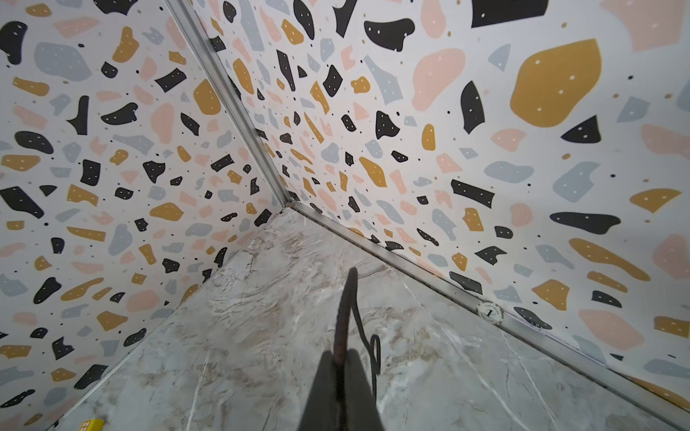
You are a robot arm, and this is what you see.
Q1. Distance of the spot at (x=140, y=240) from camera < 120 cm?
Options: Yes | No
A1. Yes

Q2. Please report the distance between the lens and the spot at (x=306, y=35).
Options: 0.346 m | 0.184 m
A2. 0.346 m

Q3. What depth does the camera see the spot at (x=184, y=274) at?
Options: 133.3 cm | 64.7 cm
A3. 64.7 cm

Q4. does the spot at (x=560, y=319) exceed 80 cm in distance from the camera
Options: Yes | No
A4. No

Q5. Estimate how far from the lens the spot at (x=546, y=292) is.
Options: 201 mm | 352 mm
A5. 352 mm

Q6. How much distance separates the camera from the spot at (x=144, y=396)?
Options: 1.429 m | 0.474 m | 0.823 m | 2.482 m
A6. 0.474 m

